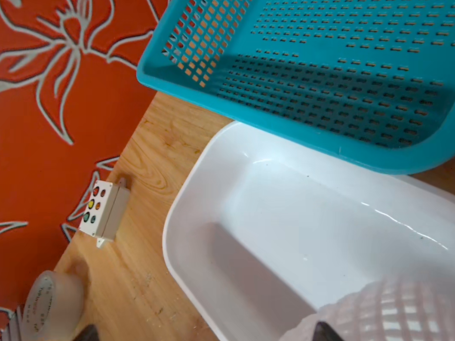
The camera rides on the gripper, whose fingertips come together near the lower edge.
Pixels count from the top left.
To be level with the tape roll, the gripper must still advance 0.237 m.
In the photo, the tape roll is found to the left of the gripper.
